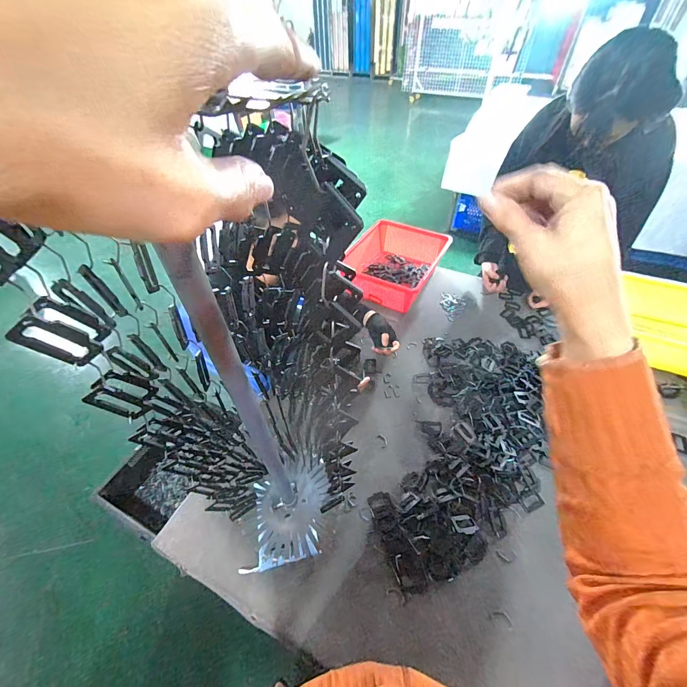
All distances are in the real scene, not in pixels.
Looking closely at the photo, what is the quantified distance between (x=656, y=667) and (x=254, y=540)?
631mm

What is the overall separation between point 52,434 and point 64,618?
2.511 ft

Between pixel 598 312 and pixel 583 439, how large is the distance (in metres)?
0.094

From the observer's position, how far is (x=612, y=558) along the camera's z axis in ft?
0.772

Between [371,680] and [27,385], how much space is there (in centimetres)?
193.3

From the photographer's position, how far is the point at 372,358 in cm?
102.0

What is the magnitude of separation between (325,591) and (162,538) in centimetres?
36.0

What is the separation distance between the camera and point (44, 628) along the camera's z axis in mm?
1098

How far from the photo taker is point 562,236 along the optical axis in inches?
8.31

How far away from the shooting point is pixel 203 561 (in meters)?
0.658

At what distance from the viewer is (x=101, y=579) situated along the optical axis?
3.962 feet

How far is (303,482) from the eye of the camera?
0.685 m

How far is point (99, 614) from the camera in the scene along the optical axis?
1.138 m

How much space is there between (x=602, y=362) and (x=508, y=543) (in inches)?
24.38

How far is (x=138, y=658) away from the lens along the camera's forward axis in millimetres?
1106

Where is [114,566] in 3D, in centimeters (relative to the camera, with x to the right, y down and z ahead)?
(-86.8, 84.5, 123.5)

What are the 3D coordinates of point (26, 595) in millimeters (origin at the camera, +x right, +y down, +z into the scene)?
(-1108, 882, 1140)

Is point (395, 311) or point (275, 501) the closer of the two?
point (275, 501)

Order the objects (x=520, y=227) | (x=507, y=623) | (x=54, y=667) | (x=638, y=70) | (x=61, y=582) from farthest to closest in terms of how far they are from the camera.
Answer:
(x=61, y=582) > (x=54, y=667) > (x=638, y=70) > (x=507, y=623) > (x=520, y=227)

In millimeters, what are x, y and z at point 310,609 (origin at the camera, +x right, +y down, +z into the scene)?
(-59, 483, 593)

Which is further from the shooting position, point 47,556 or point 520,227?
point 47,556

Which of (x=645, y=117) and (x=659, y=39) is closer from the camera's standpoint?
(x=659, y=39)

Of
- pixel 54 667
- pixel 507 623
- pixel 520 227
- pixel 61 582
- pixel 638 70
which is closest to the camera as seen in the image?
pixel 520 227
